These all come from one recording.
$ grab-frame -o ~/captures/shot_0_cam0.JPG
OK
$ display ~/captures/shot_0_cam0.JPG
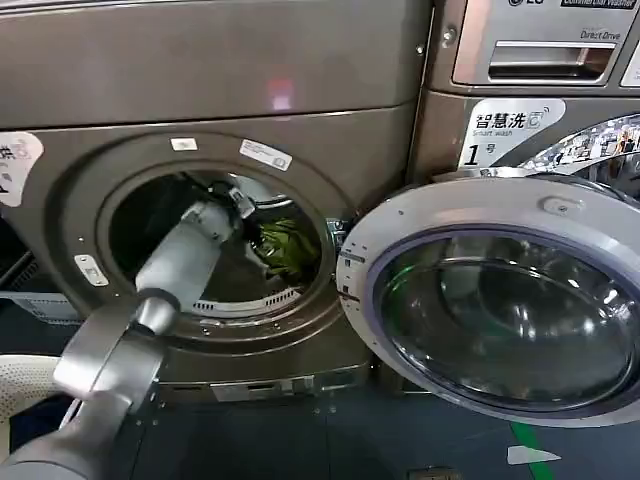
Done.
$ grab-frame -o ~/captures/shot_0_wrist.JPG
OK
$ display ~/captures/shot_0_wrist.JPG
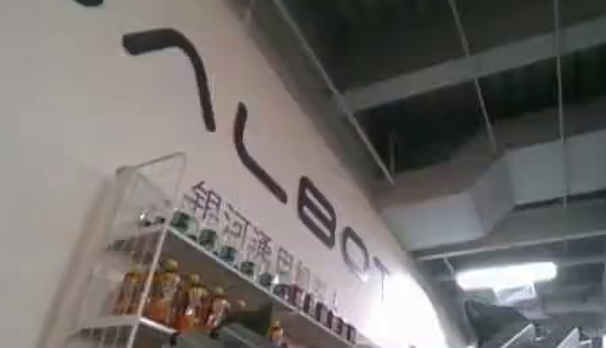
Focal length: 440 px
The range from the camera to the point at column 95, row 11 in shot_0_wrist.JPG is 1.37 m.
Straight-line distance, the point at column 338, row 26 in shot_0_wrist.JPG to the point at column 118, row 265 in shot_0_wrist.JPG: 1.96 m.
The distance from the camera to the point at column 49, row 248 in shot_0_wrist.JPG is 1.04 m.
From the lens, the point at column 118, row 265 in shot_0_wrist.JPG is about 1.13 m away.
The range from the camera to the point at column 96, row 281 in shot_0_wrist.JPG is 1.09 m.
